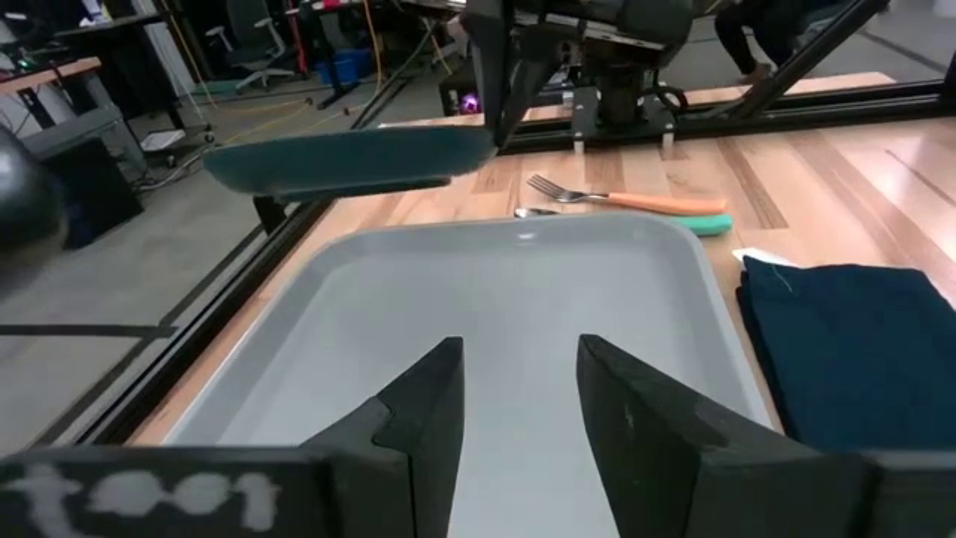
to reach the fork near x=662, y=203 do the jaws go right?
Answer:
yes
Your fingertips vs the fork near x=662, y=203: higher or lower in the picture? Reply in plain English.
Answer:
The fingertips are lower in the picture.
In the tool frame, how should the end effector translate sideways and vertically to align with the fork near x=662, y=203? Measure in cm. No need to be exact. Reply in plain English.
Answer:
In gripper coordinates, pointing the fingers straight at the fork near x=662, y=203 calls for a shift of 16 centimeters to the right and 4 centimeters down.
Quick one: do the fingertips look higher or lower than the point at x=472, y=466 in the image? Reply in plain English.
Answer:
The fingertips are higher in the image.
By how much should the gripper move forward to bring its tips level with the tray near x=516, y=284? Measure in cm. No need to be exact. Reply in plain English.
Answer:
The tray near x=516, y=284 lies ahead of the gripper tips, along the gripper axis, by 29 centimeters.
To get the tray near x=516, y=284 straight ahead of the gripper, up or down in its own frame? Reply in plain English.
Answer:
In the gripper's own frame, the vertical direction toward the tray near x=516, y=284 is down.
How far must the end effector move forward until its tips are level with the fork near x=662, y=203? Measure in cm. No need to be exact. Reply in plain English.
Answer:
Projected onto the approach axis, the distance from the fingertips to the fork near x=662, y=203 comes to 37 centimeters.
